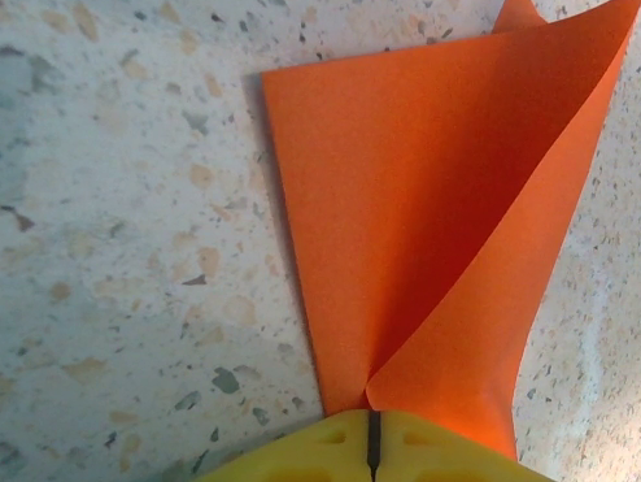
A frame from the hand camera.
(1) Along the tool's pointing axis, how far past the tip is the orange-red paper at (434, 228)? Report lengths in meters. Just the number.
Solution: 0.017
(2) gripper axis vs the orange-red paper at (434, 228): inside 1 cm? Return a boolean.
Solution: false
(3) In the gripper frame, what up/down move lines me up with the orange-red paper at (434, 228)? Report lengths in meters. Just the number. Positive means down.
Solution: -0.035
